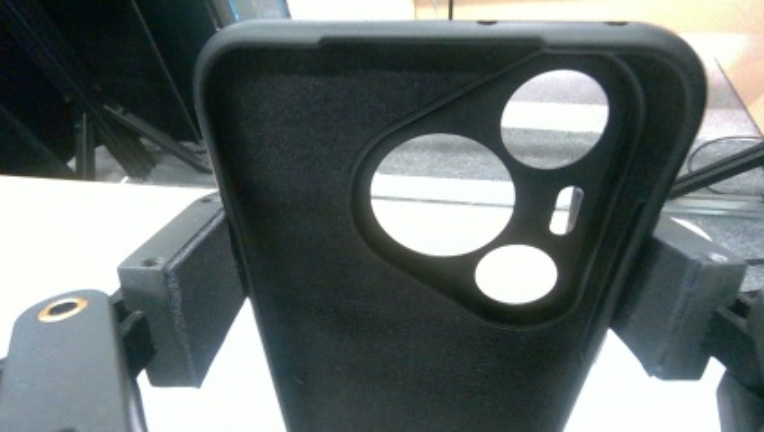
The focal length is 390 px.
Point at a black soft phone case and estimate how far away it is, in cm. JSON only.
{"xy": [402, 355], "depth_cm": 9.4}
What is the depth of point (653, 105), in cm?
6.4
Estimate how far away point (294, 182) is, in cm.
7.6
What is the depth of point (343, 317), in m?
0.091
